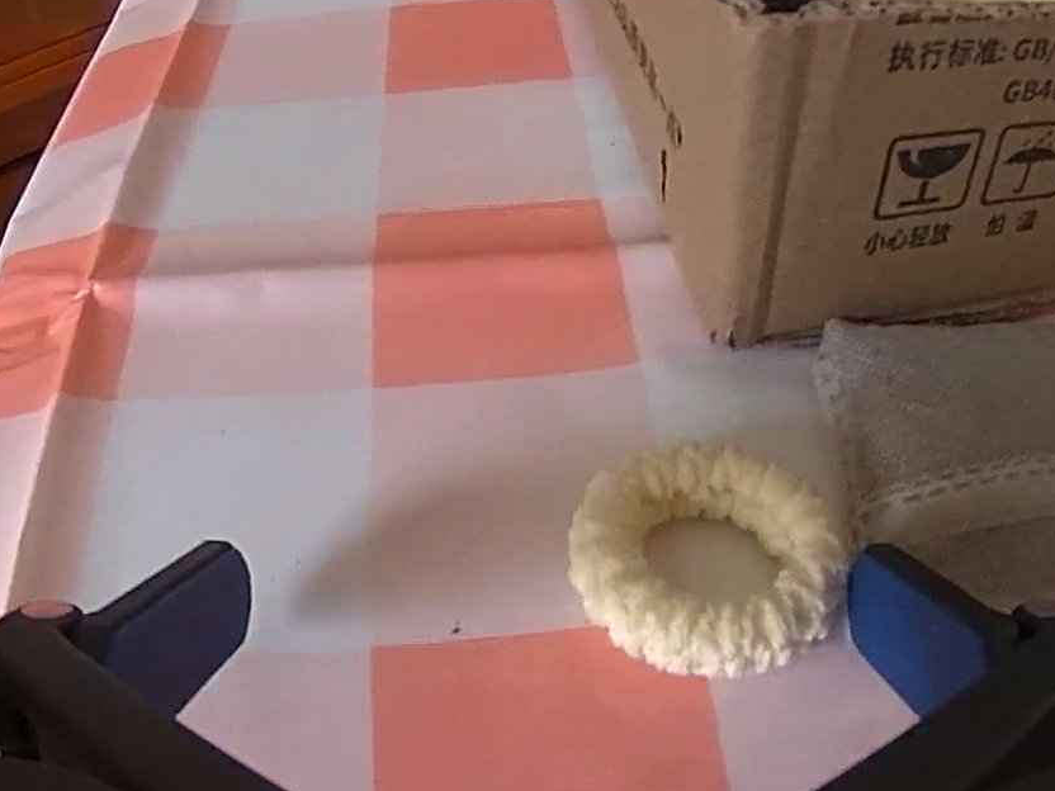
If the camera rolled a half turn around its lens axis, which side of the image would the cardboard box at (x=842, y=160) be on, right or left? Left.
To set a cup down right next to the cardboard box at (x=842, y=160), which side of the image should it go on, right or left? Right.
